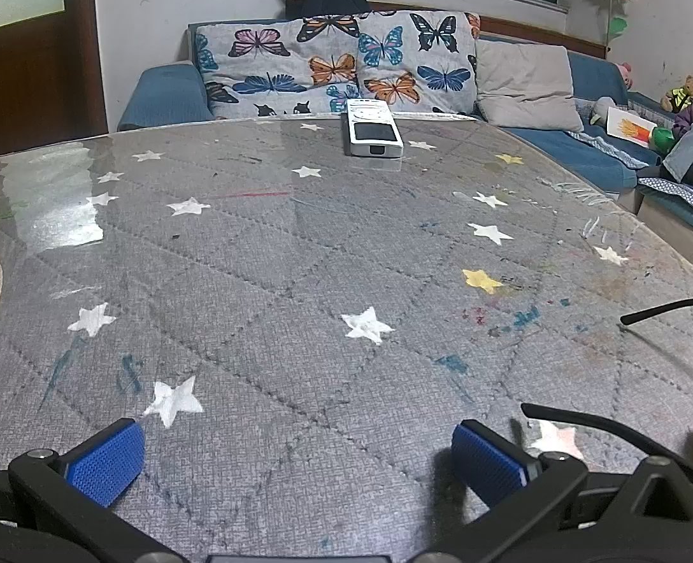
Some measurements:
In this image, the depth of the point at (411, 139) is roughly 447 mm.
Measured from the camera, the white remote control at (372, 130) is 419 mm away.
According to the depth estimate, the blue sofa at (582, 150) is 1701 mm from the camera.
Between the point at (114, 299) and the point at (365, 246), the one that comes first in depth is the point at (114, 299).
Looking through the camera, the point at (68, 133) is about 1844 mm away.
